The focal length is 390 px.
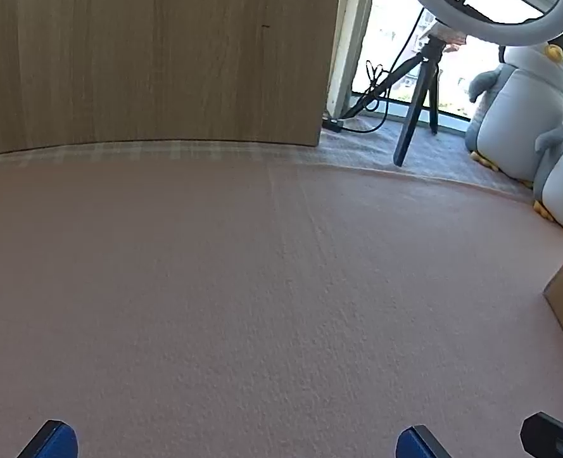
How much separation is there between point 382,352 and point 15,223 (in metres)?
0.362

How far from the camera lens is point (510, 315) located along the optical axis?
34.1 cm

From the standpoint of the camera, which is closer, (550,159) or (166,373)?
(166,373)

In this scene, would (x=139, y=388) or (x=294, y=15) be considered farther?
(x=294, y=15)

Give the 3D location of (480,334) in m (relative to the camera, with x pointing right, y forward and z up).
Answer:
(0.186, 0.316, -0.086)

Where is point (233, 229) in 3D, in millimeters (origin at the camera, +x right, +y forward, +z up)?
(-44, 360, 0)

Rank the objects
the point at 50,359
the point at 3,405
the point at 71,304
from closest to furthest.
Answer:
1. the point at 3,405
2. the point at 50,359
3. the point at 71,304

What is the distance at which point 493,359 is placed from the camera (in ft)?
0.971

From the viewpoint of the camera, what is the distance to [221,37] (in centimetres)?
41.9

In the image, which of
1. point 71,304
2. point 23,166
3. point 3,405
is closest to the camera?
point 3,405

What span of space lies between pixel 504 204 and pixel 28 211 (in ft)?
1.997

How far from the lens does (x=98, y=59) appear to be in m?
0.400

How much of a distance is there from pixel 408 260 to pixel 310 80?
249mm

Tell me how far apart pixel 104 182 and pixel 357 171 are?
0.975ft

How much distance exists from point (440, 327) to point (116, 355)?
10.39 inches

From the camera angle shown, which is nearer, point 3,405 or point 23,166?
point 3,405

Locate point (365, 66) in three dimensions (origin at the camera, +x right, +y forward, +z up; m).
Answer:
(0.132, 0.558, 0.253)

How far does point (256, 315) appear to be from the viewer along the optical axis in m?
0.289

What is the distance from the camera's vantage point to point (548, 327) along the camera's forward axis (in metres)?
0.342

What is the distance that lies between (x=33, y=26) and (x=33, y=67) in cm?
5.5

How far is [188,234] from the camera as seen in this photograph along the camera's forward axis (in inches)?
13.62

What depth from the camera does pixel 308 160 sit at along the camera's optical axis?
1.575 feet

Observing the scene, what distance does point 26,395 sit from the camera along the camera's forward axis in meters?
0.203
